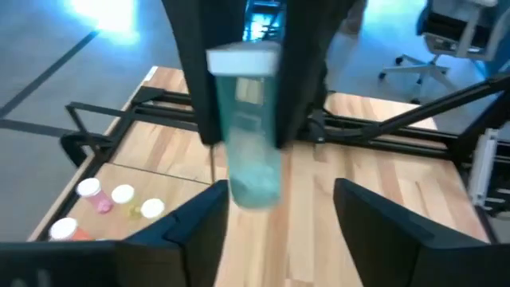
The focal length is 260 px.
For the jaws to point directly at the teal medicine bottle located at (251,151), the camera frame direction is up.
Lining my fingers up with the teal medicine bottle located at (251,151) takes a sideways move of 0.5 inches to the left.
